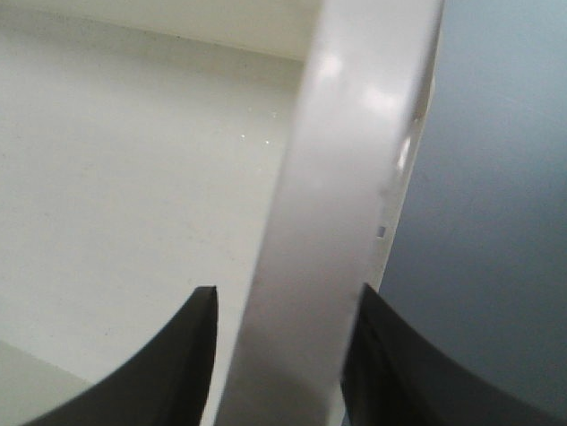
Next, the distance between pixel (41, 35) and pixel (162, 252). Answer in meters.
0.193 m.
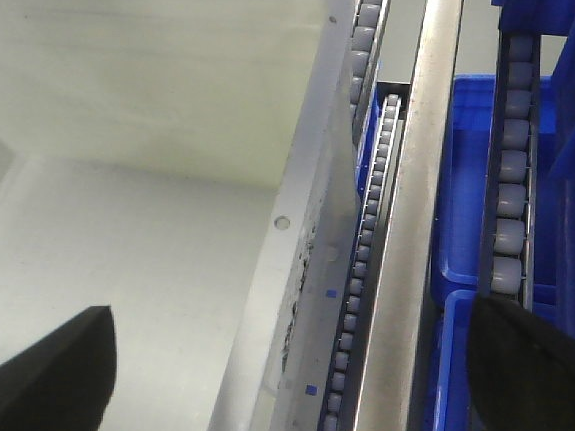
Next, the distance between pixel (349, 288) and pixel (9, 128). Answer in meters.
0.361 m.
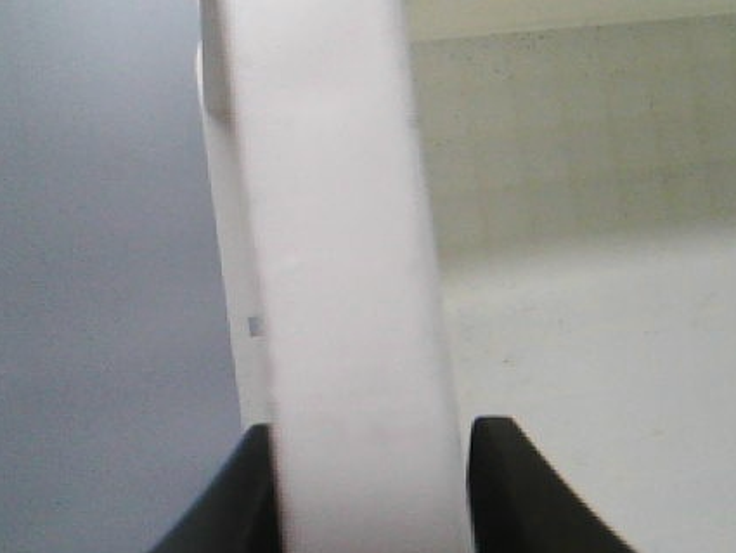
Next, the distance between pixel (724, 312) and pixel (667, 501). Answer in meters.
0.070 m.
